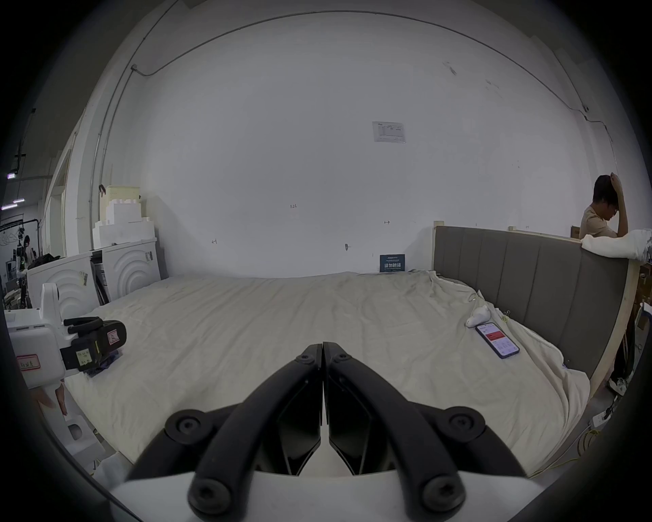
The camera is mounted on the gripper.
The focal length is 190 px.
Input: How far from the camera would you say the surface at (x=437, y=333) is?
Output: 49.5 cm
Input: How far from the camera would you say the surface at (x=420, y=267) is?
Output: 125.1 cm
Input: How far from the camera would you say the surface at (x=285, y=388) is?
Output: 6.2 cm
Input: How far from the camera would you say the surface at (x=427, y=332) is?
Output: 51.2 cm
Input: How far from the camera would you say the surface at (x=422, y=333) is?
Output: 51.1 cm
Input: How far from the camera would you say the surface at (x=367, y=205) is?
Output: 120.2 cm
